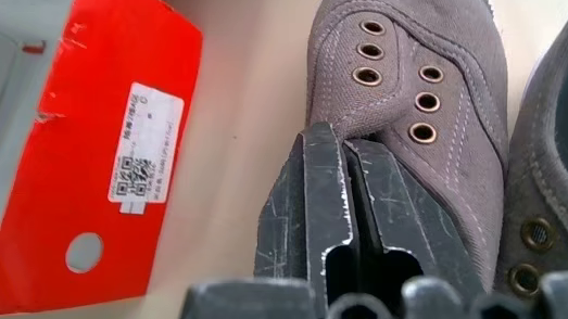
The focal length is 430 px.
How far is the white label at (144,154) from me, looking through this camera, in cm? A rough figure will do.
19
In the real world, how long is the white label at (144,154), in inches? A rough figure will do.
2
